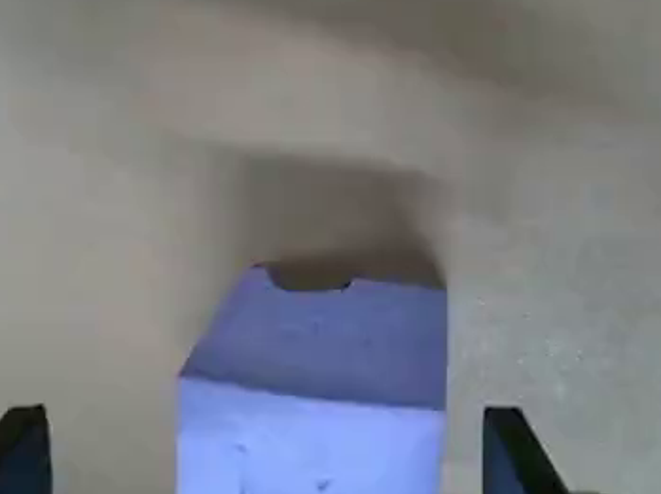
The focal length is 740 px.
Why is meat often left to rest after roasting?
Resting lets the juices settle back through the meat, so less runs out when it is cut.
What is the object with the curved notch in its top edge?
It looks like a small cardboard or paper box.
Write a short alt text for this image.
A pale purple box sits on a plain surface between the dark tips of a gripper.
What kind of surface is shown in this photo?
A plain, beige-grey surface
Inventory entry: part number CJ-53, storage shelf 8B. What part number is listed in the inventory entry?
CJ-53
How far apart are the fingertips and the purple block at (313,474)?
about 16 millimeters
